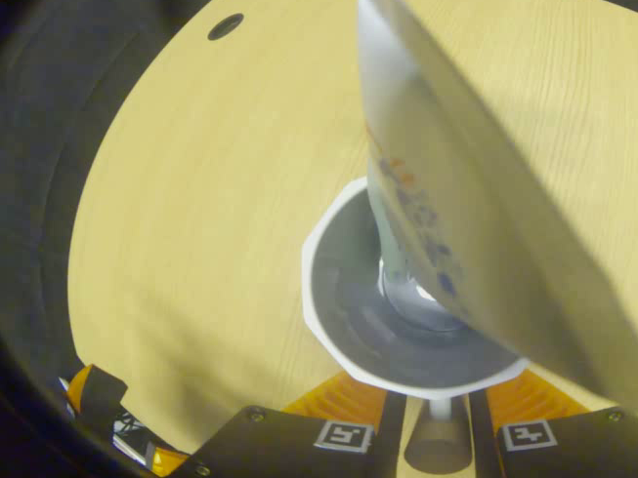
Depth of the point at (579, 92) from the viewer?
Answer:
around 14.9 cm
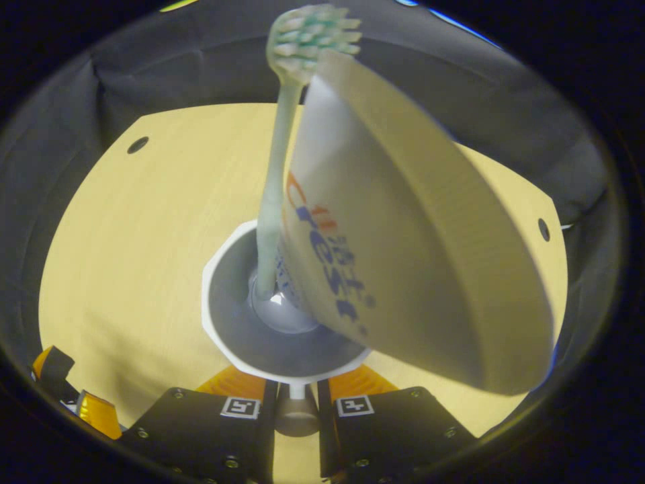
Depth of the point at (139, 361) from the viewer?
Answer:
around 14.6 cm
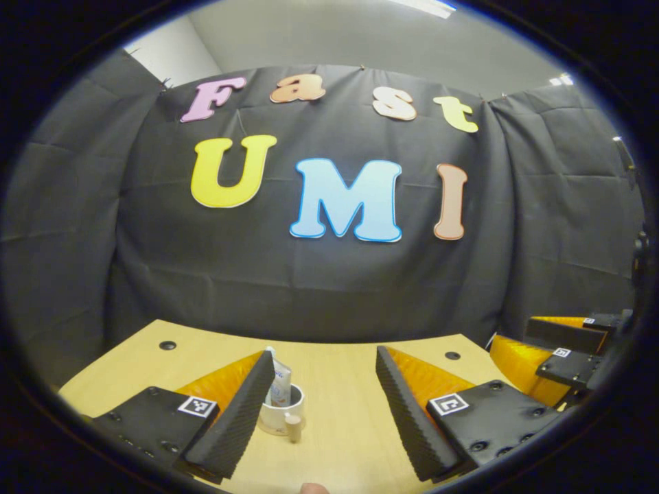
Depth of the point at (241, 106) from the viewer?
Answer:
around 70.8 cm
